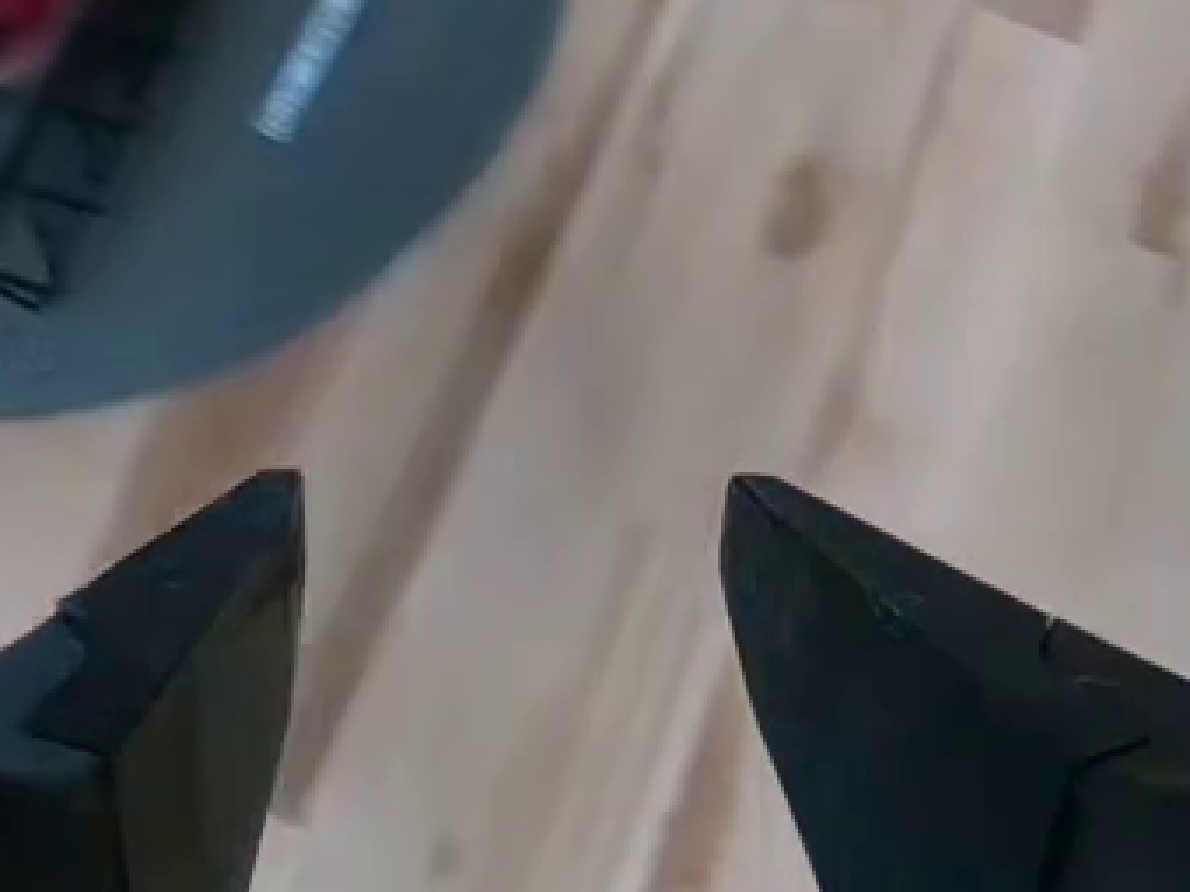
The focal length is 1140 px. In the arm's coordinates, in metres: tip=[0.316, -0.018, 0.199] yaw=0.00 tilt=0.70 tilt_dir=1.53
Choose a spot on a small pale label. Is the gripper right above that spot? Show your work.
Small pale label: at (337, 12)
Where the gripper would land: (450, 667)
Offset right in the picture ≈ -0.035 m
Offset up in the picture ≈ 0.203 m
Picture right, in the arm's axes = (cos(yaw), sin(yaw)) = (cos(0.00), sin(0.00)) = (1.000, 0.000)
Picture up, in the arm's axes = (-sin(yaw), cos(yaw)) = (0.000, 1.000)
Move = offset right × picture right + offset up × picture up = -0.035 × (1.000, 0.000) + 0.203 × (0.000, 1.000) = (-0.035, 0.203) m
Goal = tip + move = (0.316, -0.018) + (-0.035, 0.203) = (0.281, 0.185) m
Length of the move = √((-0.035)² + 0.203²) = 0.206 m
Lined up (within 0.02 m)? 0.206 ≥ 0.02, so no
